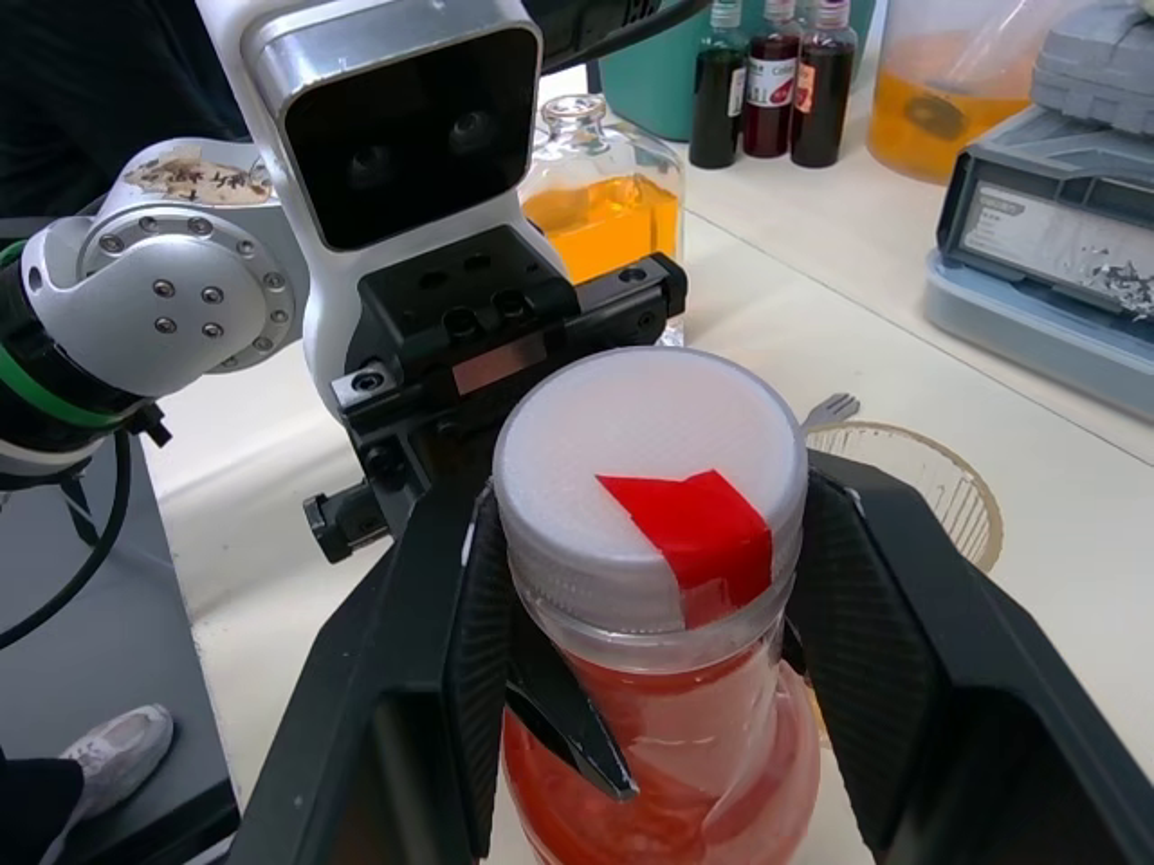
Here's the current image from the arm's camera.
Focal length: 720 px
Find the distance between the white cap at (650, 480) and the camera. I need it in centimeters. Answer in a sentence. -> The white cap at (650, 480) has a depth from the camera of 7.8 centimeters.
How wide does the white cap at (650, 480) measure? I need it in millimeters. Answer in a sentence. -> Edge to edge, the white cap at (650, 480) spans 32 millimeters.
